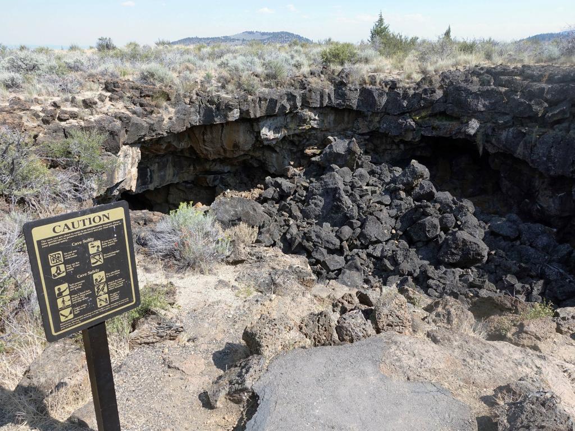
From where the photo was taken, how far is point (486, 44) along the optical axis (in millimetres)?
15898

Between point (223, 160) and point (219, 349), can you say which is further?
point (223, 160)

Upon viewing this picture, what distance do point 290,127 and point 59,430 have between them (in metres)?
11.1

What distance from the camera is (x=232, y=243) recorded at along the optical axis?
25.6 feet

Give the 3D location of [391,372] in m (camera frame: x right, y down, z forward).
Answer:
(0.94, 1.42, 3.61)

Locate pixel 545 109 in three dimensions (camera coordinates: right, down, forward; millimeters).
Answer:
(6781, -2796, 10477)

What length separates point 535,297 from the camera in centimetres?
770

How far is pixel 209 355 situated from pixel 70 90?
9.13m

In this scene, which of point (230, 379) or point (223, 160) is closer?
point (230, 379)

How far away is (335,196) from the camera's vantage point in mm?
10266

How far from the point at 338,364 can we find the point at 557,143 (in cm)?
932

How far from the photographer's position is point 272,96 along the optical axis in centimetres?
1204

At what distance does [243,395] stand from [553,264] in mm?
7905

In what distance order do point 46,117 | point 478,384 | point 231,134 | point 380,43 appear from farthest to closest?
point 380,43
point 231,134
point 46,117
point 478,384

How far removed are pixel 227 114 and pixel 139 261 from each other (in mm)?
6193

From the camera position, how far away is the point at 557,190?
1023 centimetres

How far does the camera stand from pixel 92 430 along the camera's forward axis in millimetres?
3230

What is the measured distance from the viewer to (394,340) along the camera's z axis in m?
4.09

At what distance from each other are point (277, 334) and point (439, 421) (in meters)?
1.62

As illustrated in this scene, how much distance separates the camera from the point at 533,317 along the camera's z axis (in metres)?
5.73

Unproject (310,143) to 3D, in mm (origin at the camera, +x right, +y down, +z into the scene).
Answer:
(802, -2484, 13727)

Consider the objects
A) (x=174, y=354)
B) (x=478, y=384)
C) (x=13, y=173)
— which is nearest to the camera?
(x=478, y=384)

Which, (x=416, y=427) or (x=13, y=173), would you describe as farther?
(x=13, y=173)
